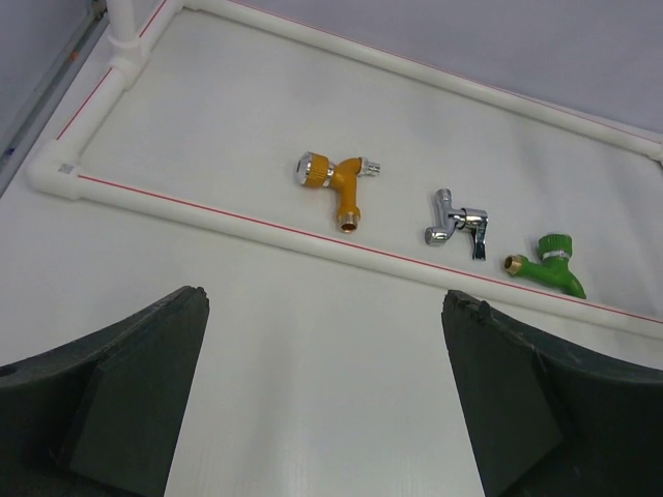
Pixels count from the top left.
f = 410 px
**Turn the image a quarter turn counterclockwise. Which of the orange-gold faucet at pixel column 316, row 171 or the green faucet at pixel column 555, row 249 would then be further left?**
The orange-gold faucet.

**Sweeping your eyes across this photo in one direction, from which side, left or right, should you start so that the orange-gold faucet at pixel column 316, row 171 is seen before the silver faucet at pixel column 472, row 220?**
Left.

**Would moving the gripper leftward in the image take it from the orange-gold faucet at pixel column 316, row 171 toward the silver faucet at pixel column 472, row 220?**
No.

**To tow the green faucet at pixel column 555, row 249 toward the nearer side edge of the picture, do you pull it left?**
No.

